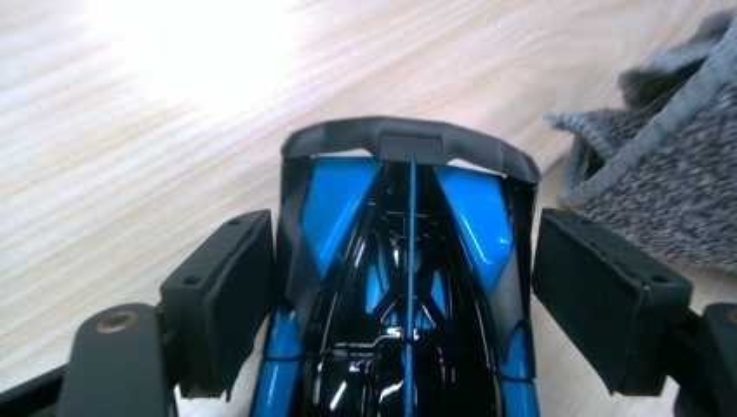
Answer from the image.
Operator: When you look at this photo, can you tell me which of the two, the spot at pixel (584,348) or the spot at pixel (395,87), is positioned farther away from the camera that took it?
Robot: the spot at pixel (395,87)
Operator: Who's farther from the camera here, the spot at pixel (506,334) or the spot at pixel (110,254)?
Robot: I'd go with the spot at pixel (110,254).
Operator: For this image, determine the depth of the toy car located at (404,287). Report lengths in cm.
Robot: About 8.0 cm.
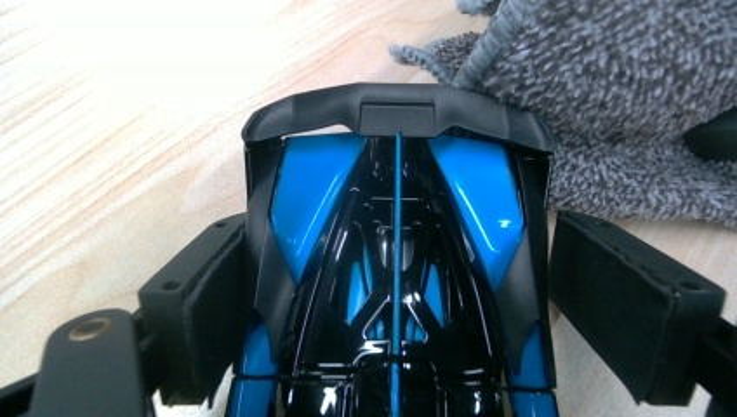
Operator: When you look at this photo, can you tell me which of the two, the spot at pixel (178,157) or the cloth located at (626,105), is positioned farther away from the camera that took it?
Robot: the spot at pixel (178,157)
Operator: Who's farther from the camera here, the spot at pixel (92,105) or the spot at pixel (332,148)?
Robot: I'd go with the spot at pixel (92,105).
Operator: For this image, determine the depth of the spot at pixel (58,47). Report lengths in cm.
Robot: About 13.8 cm.
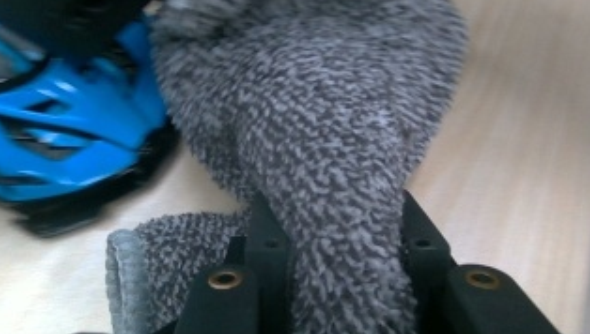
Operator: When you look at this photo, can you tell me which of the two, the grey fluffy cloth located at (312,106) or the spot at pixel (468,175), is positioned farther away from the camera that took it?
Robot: the spot at pixel (468,175)
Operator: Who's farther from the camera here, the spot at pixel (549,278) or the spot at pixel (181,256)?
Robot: I'd go with the spot at pixel (549,278).
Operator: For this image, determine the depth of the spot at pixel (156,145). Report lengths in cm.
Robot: About 11.3 cm.
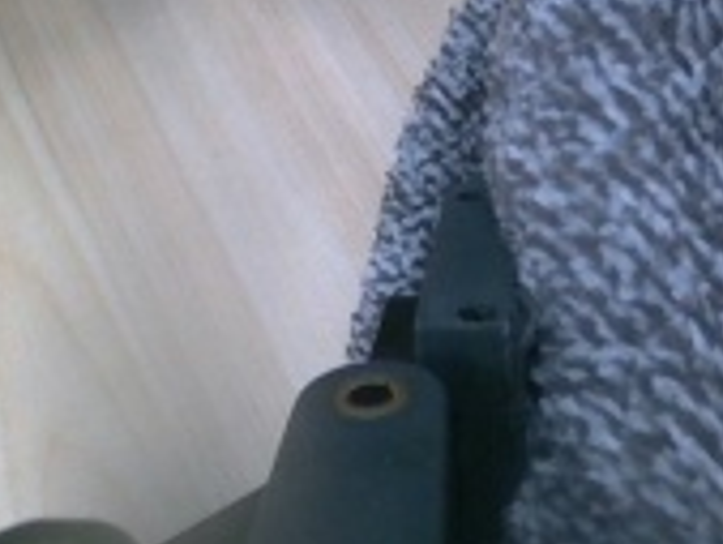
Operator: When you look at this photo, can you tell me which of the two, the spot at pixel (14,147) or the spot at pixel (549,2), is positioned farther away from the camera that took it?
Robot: the spot at pixel (14,147)
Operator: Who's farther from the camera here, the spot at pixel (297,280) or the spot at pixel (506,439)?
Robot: I'd go with the spot at pixel (297,280).
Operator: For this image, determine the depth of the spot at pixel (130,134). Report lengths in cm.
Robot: About 19.2 cm.
